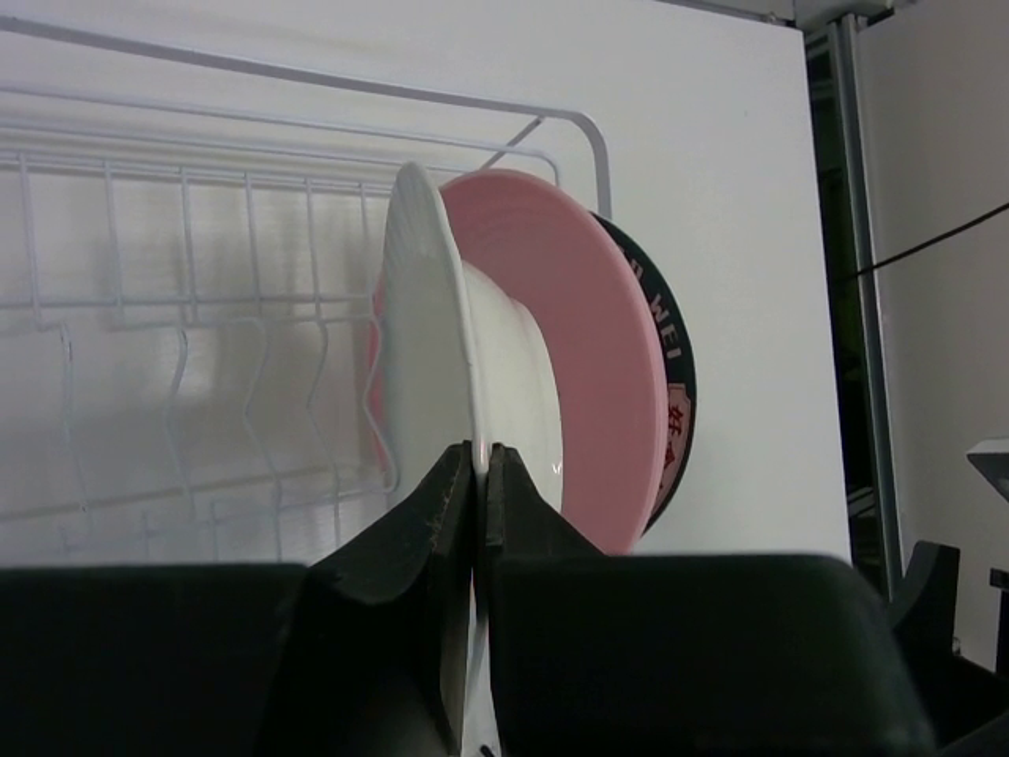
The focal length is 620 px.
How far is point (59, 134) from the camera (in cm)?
28.2
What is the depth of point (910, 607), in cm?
29.4
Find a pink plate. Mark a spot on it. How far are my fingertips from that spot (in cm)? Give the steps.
Where the fingertips would meet: pixel (482, 456), depth ≈ 14.9 cm
Pink plate: pixel (521, 229), depth ≈ 25.9 cm
Forward = object depth − fingertip depth = 25.9 − 14.9 = 11.0 cm
Right of the fingertips ≈ 1.1 cm
Down from the fingertips ≈ -8.1 cm
Distance = √(forward² + right² + down²) = √(11.0² + 1.1² + (-8.1)²) = 13.7 cm
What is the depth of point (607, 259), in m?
0.220
